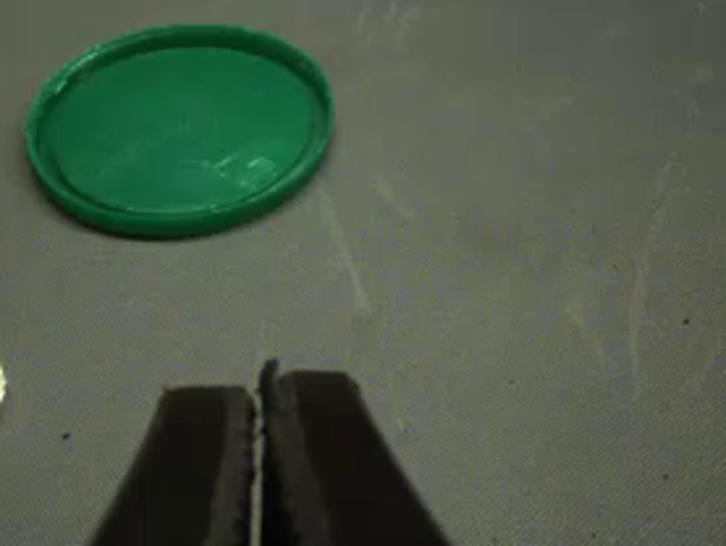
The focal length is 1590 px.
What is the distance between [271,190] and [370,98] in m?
0.046

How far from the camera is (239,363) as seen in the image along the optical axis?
1.049ft

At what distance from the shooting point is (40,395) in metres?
0.315

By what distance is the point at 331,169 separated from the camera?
0.363 meters

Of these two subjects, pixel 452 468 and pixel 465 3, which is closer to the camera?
pixel 452 468

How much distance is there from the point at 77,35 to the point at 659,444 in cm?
18.7

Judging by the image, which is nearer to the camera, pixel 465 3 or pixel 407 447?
pixel 407 447

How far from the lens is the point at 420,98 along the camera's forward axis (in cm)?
38.0

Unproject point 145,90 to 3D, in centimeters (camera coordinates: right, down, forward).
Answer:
(-5.3, -4.4, 38.2)

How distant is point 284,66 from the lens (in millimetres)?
387

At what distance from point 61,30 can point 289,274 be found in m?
0.111

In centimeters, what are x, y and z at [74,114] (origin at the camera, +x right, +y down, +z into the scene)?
(-6.9, -3.8, 37.6)

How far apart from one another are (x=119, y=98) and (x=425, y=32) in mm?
79

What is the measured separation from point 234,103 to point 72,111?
39 millimetres

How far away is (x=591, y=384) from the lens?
1.031 feet

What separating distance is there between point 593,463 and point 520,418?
0.055 ft

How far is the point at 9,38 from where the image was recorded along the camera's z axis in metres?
0.404

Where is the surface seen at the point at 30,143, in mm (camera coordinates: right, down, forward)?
(-76, -30, 360)

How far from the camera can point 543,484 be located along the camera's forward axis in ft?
0.976

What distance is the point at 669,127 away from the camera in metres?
0.370

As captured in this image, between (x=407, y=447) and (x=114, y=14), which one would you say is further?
(x=114, y=14)
